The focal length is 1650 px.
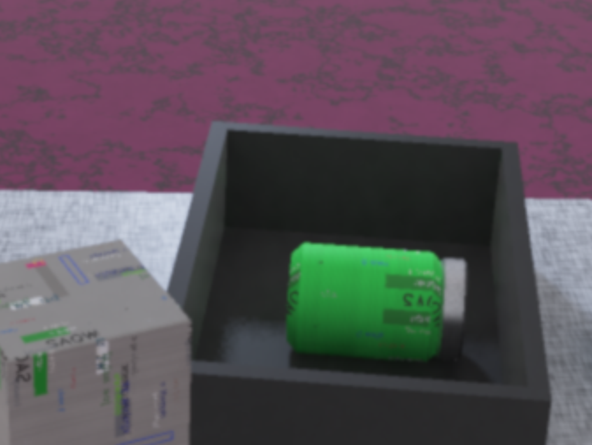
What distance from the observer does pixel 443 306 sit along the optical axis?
934 millimetres

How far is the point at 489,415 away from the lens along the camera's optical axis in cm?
81.7

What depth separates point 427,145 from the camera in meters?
1.069

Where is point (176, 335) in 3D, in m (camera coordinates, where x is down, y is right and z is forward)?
(0.043, -0.045, 0.626)

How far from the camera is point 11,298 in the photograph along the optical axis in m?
0.634

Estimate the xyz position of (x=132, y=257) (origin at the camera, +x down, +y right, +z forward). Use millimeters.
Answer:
(14, -66, 666)

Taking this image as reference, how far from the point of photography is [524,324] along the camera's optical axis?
2.864ft

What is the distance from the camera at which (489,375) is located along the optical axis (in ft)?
3.152

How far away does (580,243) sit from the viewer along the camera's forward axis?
1115mm

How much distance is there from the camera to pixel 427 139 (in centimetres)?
107.2

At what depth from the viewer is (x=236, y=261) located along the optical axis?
41.95 inches
